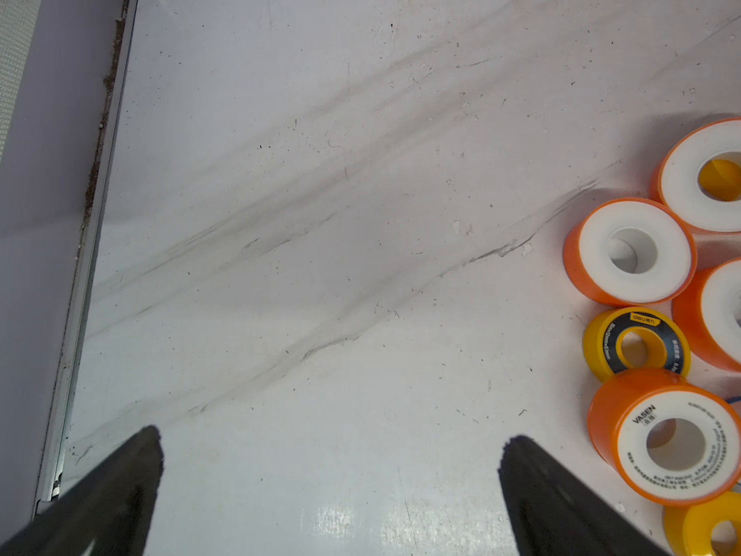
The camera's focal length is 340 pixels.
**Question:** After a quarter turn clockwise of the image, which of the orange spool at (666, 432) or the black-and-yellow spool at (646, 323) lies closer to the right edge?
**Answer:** The black-and-yellow spool.

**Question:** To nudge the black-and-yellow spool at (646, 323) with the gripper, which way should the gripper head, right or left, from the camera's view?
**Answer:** Right.

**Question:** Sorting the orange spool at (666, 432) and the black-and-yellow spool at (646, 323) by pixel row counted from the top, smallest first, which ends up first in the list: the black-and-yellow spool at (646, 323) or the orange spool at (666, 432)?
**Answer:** The black-and-yellow spool.

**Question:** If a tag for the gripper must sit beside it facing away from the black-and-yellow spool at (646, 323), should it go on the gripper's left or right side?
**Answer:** Left.

